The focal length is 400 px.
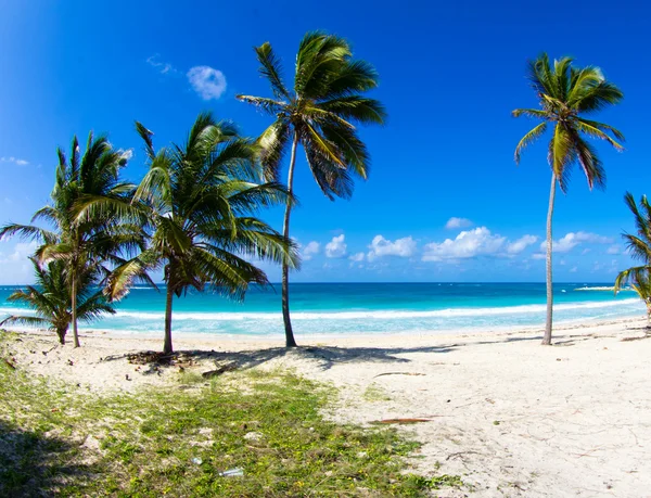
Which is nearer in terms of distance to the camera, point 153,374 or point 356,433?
point 356,433

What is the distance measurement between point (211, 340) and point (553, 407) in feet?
53.2

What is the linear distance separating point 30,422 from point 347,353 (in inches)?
278

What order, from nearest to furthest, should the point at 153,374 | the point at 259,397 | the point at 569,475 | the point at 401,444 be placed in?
the point at 569,475 < the point at 401,444 < the point at 259,397 < the point at 153,374

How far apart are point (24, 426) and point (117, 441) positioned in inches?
41.5

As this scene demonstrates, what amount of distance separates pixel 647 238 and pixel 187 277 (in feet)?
53.2

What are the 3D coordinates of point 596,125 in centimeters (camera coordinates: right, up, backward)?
(804, 367, -1196)

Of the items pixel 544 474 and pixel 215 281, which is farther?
pixel 215 281

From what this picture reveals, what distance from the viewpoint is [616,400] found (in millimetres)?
5973

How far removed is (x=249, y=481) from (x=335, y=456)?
937mm

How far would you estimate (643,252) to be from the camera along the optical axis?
588 inches

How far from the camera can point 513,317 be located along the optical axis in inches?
1187

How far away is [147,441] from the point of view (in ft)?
14.4

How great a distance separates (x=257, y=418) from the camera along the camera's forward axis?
5.29m

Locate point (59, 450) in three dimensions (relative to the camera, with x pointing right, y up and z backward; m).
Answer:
(-2.62, -1.99, -3.97)

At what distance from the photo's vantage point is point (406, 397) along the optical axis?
6.45 m

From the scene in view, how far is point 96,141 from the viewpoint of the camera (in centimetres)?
989

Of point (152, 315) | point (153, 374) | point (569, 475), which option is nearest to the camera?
point (569, 475)

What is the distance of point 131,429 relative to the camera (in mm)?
4703

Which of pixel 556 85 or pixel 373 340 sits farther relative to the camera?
pixel 373 340

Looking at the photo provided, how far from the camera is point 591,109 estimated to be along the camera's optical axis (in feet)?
40.6

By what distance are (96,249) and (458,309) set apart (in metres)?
34.1

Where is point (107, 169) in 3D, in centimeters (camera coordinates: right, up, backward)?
(-543, 198, -1005)
